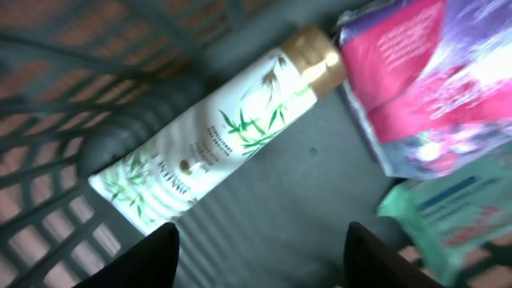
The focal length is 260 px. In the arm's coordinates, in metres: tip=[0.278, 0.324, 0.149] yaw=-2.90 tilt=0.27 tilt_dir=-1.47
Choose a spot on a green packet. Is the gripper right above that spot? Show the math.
Green packet: at (450, 210)
Going straight down, the gripper lands at: (249, 155)
Offset right in the picture ≈ 0.152 m
Offset up in the picture ≈ -0.033 m
Picture right, in the arm's axes = (cos(yaw), sin(yaw)) = (cos(-2.90), sin(-2.90)) = (-0.971, -0.239)
Picture up, in the arm's axes = (-sin(yaw), cos(yaw)) = (0.239, -0.971)
Move = offset right * picture right + offset up * picture up = 0.152 * (-0.971, -0.239) + (-0.033) * (0.239, -0.971) = (-0.155, -0.004) m
Target = tip + move = (0.278, 0.324) + (-0.155, -0.004) = (0.123, 0.320) m
Distance to move = sqrt((-0.155)^2 + (-0.004)^2) = 0.155 m
Lined up (within 0.02 m)? 0.155 >= 0.02, so no
